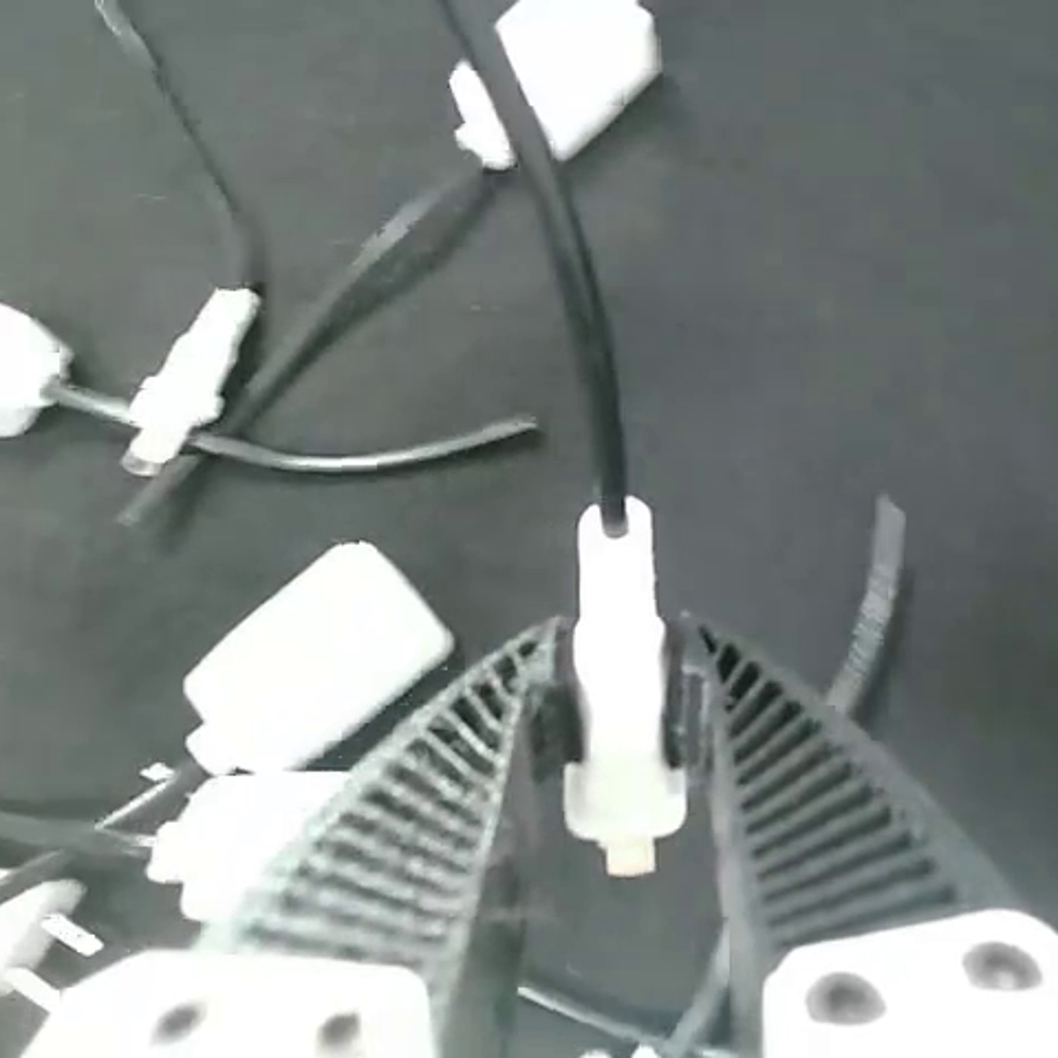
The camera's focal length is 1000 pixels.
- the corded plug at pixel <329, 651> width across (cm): 3
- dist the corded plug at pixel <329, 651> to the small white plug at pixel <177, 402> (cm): 8
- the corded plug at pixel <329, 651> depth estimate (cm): 22
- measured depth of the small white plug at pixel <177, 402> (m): 0.25
